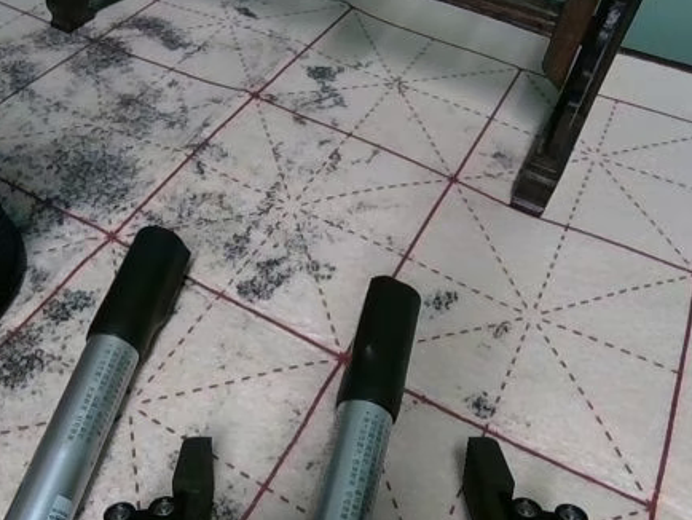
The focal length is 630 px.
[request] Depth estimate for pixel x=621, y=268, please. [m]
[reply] approx. 0.243 metres
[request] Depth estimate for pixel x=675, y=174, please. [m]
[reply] approx. 0.281 metres
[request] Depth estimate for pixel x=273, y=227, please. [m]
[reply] approx. 0.243 metres
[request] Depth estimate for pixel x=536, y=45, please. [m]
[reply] approx. 0.342 metres
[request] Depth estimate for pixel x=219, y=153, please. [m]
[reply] approx. 0.266 metres
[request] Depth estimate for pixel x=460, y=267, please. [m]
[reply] approx. 0.238 metres
